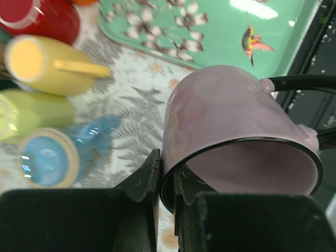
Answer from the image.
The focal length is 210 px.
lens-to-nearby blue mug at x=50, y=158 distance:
25 cm.
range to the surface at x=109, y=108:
35 cm.
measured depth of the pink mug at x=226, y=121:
10 cm.
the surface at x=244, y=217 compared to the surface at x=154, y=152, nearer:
The surface at x=244, y=217.
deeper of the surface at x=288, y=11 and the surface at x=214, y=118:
The surface at x=288, y=11.
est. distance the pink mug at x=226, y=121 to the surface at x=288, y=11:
30 cm.
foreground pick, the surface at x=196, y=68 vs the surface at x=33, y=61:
The surface at x=33, y=61.
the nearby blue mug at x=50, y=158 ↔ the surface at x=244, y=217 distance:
27 cm.
